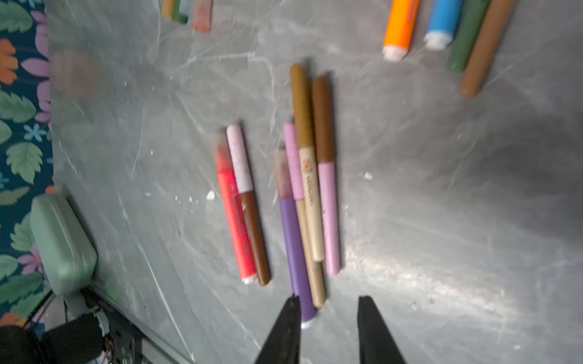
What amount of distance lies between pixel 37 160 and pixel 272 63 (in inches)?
25.90

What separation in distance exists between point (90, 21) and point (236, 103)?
348mm

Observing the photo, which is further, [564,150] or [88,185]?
[88,185]

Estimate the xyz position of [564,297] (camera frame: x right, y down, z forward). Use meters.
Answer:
(0.141, 0.057, 0.121)

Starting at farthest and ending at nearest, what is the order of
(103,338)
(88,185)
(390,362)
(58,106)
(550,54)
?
(58,106) → (88,185) → (103,338) → (550,54) → (390,362)

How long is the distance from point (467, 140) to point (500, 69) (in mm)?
39

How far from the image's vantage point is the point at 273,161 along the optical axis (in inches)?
8.47

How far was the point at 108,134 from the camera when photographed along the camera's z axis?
0.424m

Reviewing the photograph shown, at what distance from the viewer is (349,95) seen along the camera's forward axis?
0.181m

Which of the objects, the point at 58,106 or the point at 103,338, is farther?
the point at 58,106

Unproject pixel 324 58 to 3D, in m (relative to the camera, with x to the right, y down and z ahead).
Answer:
(0.026, -0.088, 0.190)

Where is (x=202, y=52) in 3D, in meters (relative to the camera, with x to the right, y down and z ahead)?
(-0.090, -0.127, 0.275)

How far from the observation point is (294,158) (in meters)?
0.202

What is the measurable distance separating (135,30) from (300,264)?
13.69 inches

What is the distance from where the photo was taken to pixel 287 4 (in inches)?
8.08

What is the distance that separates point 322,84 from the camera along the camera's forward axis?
0.181m

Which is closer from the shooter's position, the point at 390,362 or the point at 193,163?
the point at 390,362

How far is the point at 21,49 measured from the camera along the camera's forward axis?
579 mm

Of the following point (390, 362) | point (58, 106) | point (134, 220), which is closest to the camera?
point (390, 362)

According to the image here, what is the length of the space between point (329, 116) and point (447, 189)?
9.1cm

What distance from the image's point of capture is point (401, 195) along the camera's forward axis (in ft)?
0.546

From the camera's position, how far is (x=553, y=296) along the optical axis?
4.87 inches
